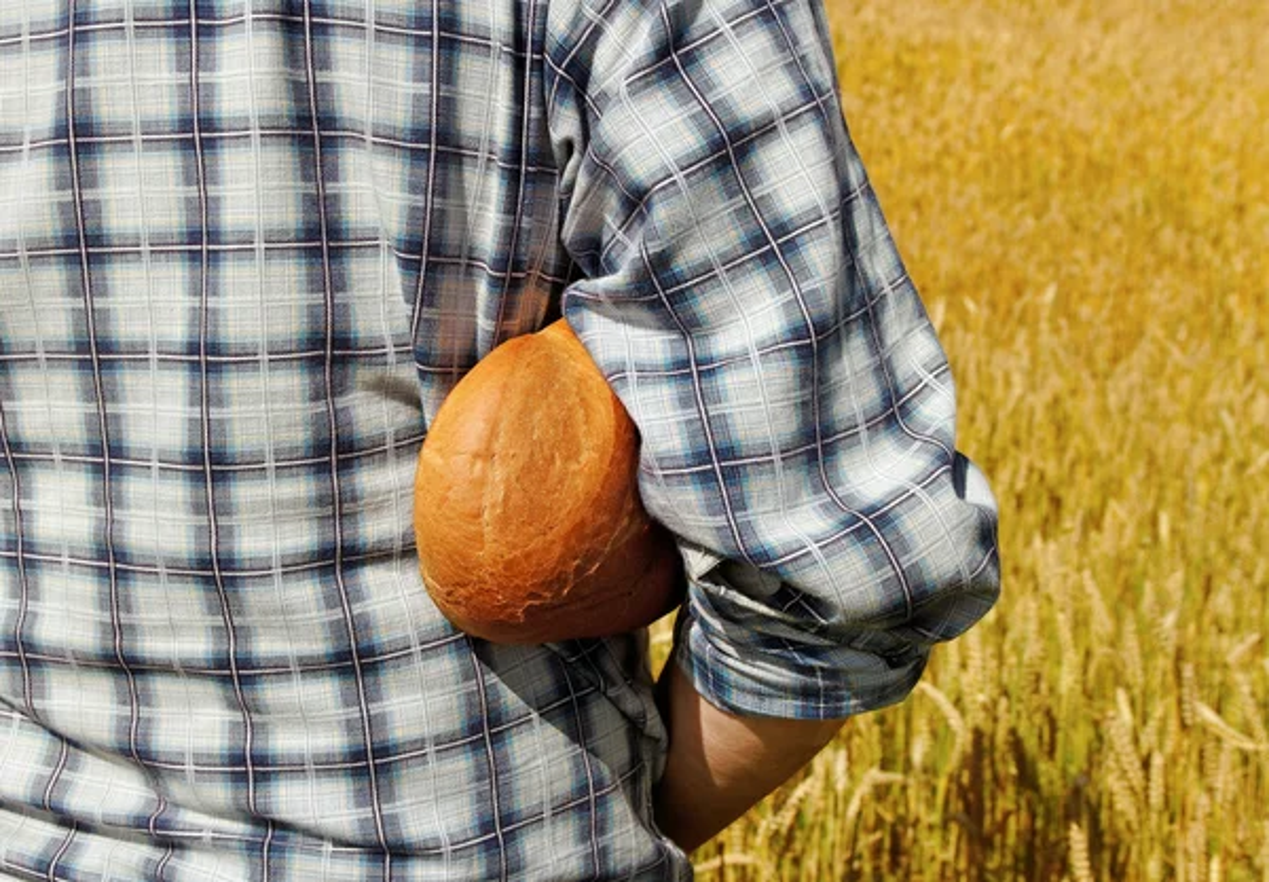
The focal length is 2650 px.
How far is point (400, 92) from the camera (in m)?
1.218
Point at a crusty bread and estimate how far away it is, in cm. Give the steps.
Position in the image: (538, 502)
Opposite edges: (504, 345), (567, 637)
Apparent size = √((567 - 504)² + (637 - 345)²) = 299 px
True size ≈ 14.2 cm
Distance = focal length × true size / apparent size = 2650 × 14.2 / 299 = 125.9 cm
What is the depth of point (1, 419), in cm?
128.4
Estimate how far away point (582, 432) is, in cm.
125.7
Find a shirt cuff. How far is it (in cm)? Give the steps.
Position in the image: (787, 667)
Opposite edges: (675, 646), (912, 688)
Apparent size = √((912 - 675)² + (688 - 646)²) = 241 px
True size ≈ 12.1 cm
Distance = focal length × true size / apparent size = 2650 × 12.1 / 241 = 133.0 cm
